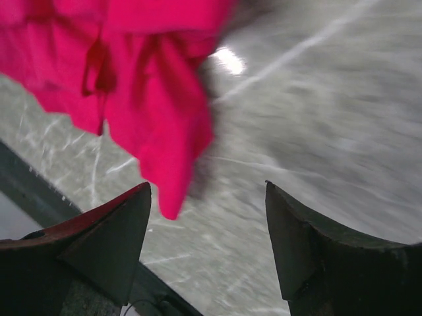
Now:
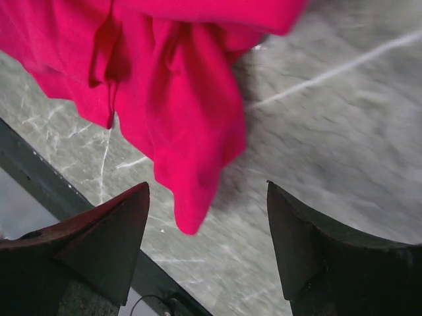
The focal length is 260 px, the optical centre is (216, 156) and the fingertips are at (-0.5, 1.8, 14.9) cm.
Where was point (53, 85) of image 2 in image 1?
[51, 100]
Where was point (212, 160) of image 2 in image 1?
[186, 151]
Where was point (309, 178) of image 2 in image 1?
[266, 158]
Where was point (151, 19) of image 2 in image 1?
[131, 38]
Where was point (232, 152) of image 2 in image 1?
[202, 142]
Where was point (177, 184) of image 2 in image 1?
[159, 176]
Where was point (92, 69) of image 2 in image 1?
[85, 81]
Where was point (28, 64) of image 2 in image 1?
[29, 83]
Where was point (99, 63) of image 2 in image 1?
[90, 76]
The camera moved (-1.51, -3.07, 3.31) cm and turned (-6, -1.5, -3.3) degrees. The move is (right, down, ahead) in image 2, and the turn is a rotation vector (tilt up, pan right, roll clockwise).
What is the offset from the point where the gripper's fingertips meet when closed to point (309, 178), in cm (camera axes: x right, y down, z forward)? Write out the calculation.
Same point in image 1: (266, 158)
Lens distortion: small
Without the rotation = (266, 158) rotated by (6, 1.5, 3.3) degrees = (274, 134)
Parallax in y = 134 − 178 = -44 px
Pixels from centre = 134 − 156 = -22 px
Depth = (focal length × move down − pixels from centre × move ahead) ÷ parallax = (260 × (-3.07) − (-22) × 3.31) ÷ (-44) = (-798.2 − (-72.82)) ÷ (-44) = -725.38 ÷ (-44) = 16.5 cm
Right of the camera = (x − centre x) × depth ÷ focal length = (309 − 216) × 16.5 ÷ 260 = 5.9 cm
Down from the camera = (y − centre y) × depth ÷ focal length = (178 − 156) × 16.5 ÷ 260 = 1.4 cm
From the fingertips = (right, down, depth) − fingertips = (5.9, 1.4, 16.5) − (-0.5, 1.8, 14.9) = (6.4, -0.4, 1.6) cm
Between the fingers? no
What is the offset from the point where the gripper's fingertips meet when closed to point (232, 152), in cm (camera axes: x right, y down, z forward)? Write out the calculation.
Same point in image 1: (202, 142)
Lens distortion: small
Without the rotation = (202, 142) rotated by (6, 1.5, 3.3) degrees = (210, 114)
Parallax in y = 114 − 152 = -38 px
Pixels from centre = 114 − 156 = -42 px
Depth = (focal length × move down − pixels from centre × move ahead) ÷ parallax = (260 × (-3.07) − (-42) × 3.31) ÷ (-38) = (-798.2 − (-139.02)) ÷ (-38) = -659.18 ÷ (-38) = 17.3 cm
Right of the camera = (x − centre x) × depth ÷ focal length = (232 − 216) × 17.3 ÷ 260 = 1.1 cm
Down from the camera = (y − centre y) × depth ÷ focal length = (152 − 156) × 17.3 ÷ 260 = -0.3 cm
From the fingertips = (right, down, depth) − fingertips = (1.1, -0.3, 17.3) − (-0.5, 1.8, 14.9) = (1.6, -2.1, 2.4) cm
Between the fingers? no
